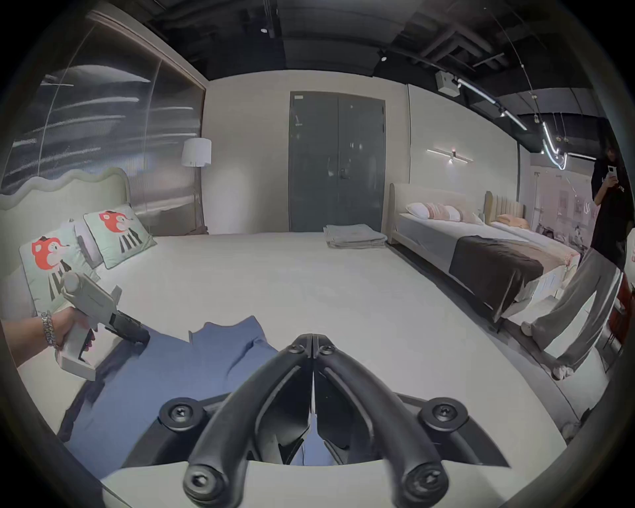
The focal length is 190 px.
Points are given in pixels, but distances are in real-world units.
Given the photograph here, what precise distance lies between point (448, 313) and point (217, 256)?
0.898 metres

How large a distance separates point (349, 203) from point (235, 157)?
6.024 ft

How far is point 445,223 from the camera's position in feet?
6.313

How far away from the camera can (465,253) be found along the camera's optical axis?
48.51 inches

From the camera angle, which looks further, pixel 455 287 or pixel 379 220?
pixel 379 220

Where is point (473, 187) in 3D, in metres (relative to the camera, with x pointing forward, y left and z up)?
(2.661, -3.006, 1.309)

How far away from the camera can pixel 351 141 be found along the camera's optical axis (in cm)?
239.8

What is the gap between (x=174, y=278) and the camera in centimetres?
55.8

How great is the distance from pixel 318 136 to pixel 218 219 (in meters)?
1.949

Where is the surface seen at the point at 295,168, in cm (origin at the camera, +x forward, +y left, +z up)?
(249.0, 31.0, 123.4)

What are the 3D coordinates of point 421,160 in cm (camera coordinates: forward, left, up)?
(250.4, -168.6, 153.4)

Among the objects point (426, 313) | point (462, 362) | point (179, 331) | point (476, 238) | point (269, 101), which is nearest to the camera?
point (462, 362)

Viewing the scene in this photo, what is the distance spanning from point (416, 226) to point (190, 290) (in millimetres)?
2287

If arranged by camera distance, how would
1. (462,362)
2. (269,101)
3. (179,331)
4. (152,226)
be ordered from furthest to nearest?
(269,101) → (152,226) → (179,331) → (462,362)

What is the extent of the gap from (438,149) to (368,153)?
1329 mm

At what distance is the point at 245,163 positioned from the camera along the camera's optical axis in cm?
238.6

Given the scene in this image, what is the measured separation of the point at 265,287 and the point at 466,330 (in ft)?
1.860

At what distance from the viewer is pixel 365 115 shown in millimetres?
2261

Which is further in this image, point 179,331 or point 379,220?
point 379,220

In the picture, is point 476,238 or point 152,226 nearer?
point 476,238

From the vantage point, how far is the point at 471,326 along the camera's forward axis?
1.154 ft

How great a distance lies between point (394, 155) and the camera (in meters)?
2.491

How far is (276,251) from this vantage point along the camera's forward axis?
0.846m
